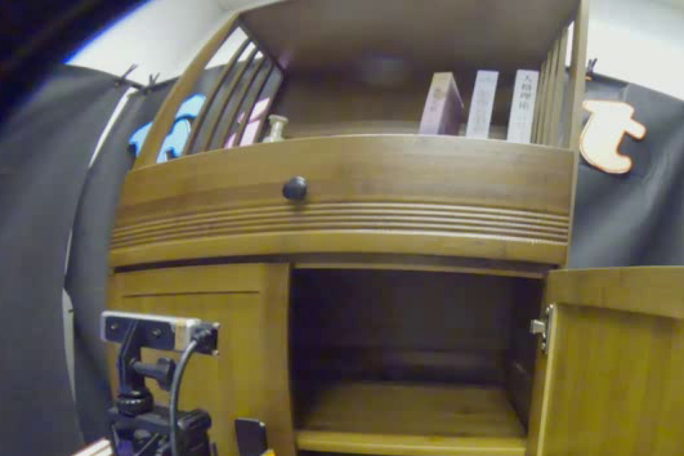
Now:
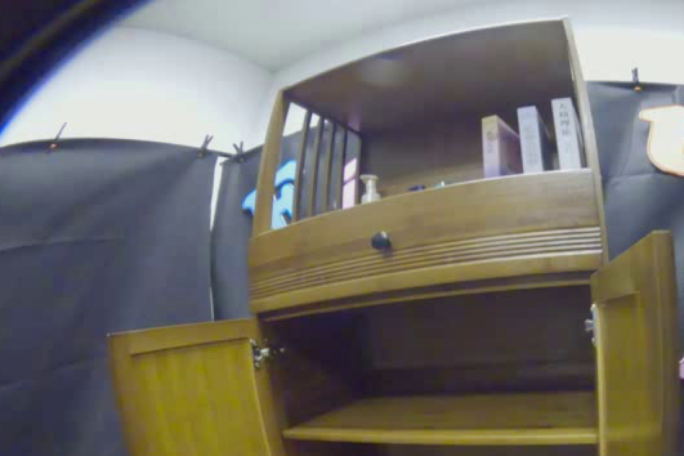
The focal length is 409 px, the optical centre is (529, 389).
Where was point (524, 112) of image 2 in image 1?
[485, 76]
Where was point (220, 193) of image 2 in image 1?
[114, 127]
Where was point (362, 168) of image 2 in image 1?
[273, 108]
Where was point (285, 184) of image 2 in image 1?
[182, 120]
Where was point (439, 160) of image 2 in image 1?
[360, 111]
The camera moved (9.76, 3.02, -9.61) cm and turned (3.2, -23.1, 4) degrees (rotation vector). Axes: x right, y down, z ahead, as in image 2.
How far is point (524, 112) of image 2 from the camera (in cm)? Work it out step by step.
In image 1: (485, 76)
Lens distortion: too large to triangulate
Estimated depth ~ 63.1 cm
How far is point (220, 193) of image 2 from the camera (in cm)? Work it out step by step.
In image 1: (114, 127)
Lens distortion: too large to triangulate
Estimated depth ~ 104.1 cm
